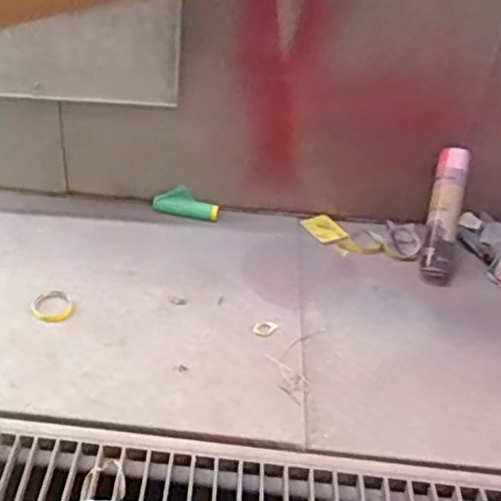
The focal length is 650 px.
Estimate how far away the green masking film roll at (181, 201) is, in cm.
159.5
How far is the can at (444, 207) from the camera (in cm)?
141.8
